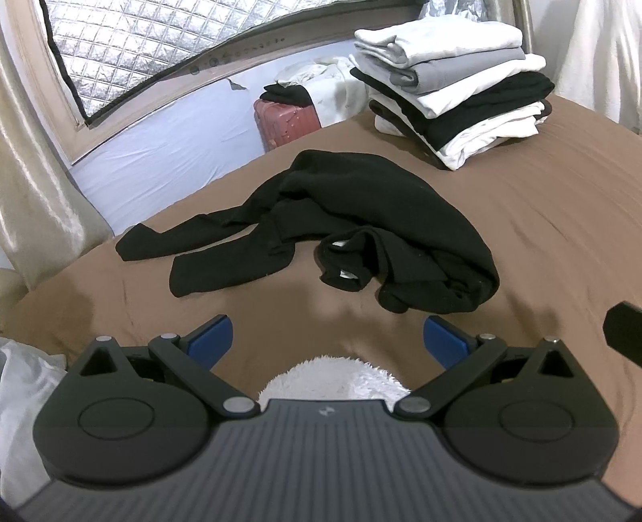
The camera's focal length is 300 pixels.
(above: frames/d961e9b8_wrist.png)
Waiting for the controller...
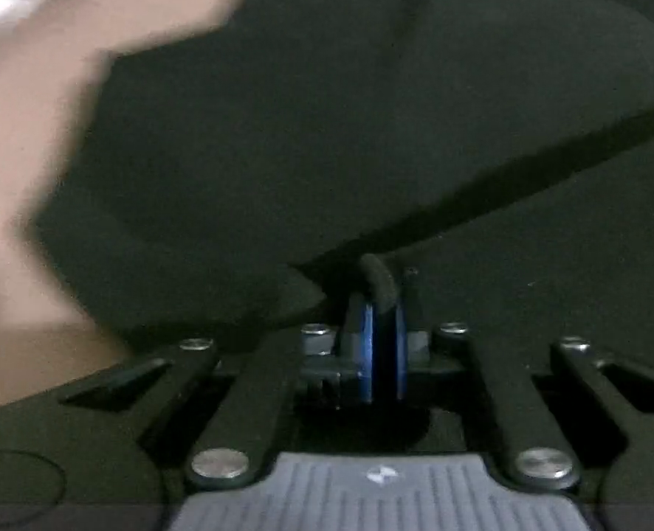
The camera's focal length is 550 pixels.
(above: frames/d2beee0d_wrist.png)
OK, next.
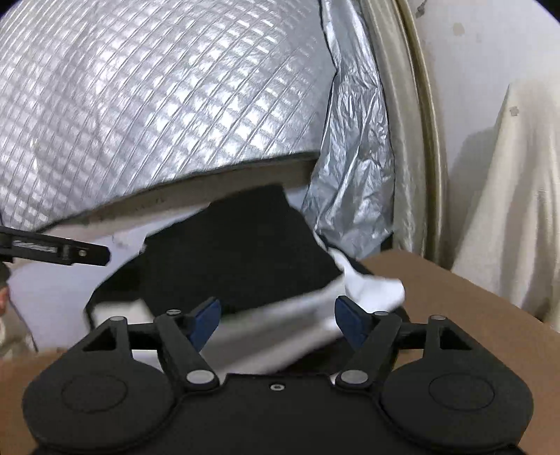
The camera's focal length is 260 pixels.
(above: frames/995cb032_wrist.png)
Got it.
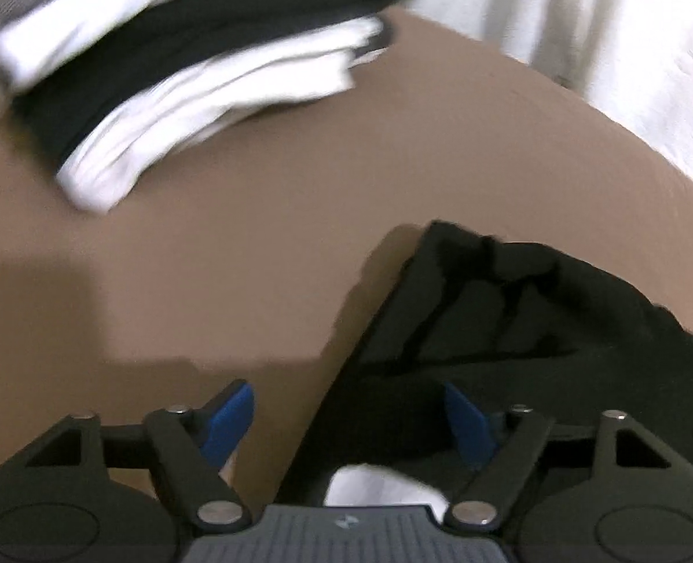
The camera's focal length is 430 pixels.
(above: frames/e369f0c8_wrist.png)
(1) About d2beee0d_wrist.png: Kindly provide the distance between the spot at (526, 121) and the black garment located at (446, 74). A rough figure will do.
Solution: 5 centimetres
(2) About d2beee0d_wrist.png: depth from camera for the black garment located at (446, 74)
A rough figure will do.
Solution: 27 centimetres
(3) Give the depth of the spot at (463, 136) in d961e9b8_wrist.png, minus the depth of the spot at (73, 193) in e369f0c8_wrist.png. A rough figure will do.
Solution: 22 centimetres
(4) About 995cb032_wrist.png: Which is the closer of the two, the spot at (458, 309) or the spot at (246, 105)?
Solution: The spot at (458, 309)
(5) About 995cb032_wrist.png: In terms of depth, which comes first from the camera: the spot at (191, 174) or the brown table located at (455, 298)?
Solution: The brown table located at (455, 298)
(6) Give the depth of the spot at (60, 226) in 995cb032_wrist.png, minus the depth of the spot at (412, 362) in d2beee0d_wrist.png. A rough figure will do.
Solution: 58 centimetres
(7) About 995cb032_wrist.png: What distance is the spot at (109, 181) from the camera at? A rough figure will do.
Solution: 64 centimetres
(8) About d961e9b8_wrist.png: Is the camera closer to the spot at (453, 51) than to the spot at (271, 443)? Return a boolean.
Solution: False
